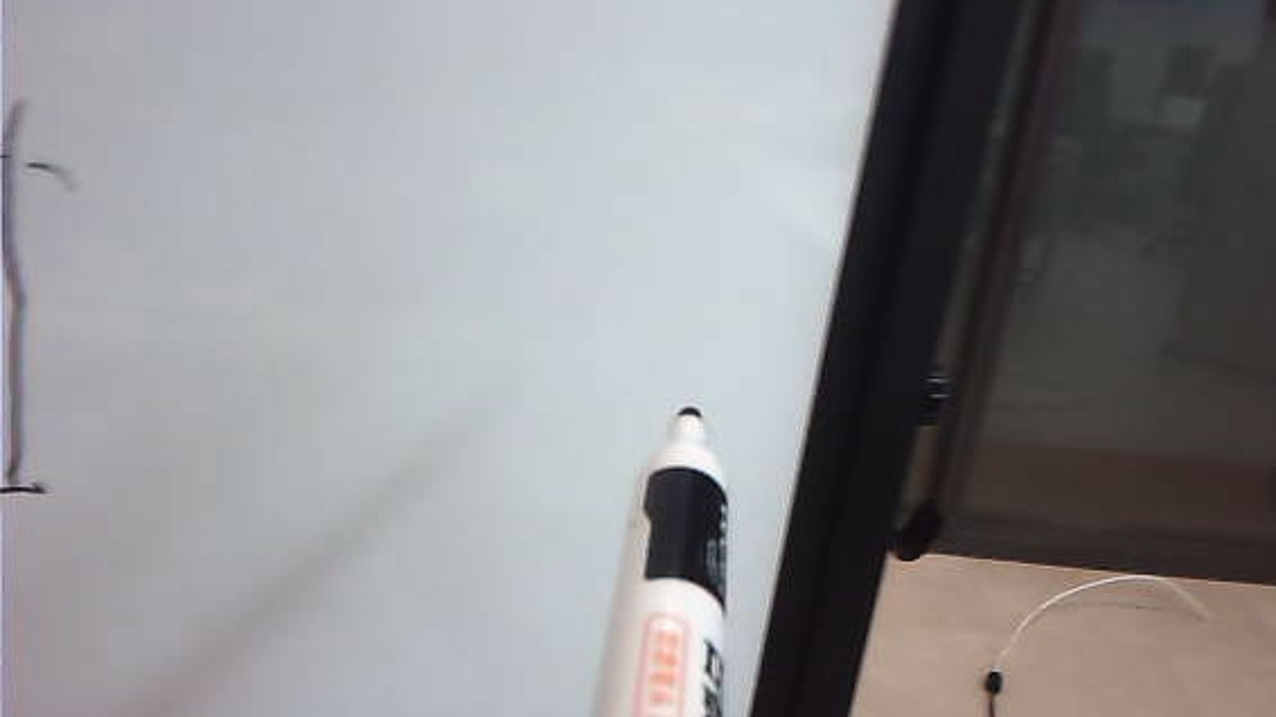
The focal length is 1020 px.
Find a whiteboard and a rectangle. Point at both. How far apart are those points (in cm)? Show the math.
Whiteboard: at (409, 305), depth ≈ 34.0 cm
Rectangle: at (12, 305), depth ≈ 32.8 cm
Gap across the image ≈ 12.2 cm
Depth gap = 34.0 - 32.8 = 1.2 cm
Straight-line distance = sqrt(gap across the image^2 + depth gap^2) = sqrt(12.2^2 + 1.2^2) = 12.3 cm
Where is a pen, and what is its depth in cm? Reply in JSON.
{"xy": [659, 691], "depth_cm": 9.6}
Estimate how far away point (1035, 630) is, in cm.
202.8
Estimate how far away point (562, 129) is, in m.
0.325
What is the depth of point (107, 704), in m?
0.381
